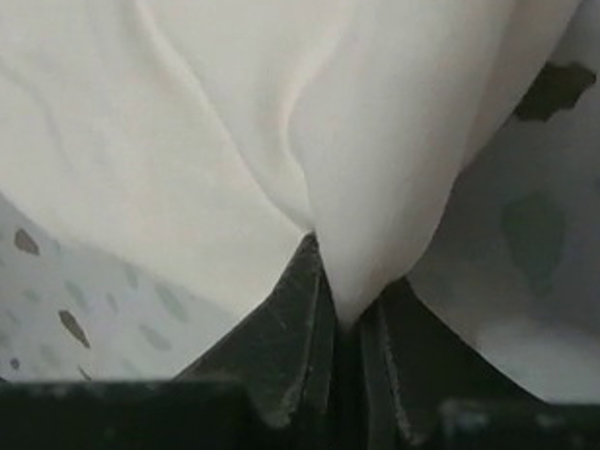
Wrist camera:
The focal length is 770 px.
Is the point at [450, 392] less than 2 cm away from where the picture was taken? no
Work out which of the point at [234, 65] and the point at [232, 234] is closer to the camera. the point at [234, 65]
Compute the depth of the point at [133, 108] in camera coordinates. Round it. roughly 19 cm
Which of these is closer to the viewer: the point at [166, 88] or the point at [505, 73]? the point at [505, 73]
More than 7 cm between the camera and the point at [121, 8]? yes
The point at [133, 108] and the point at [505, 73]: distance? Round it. roughly 11 cm
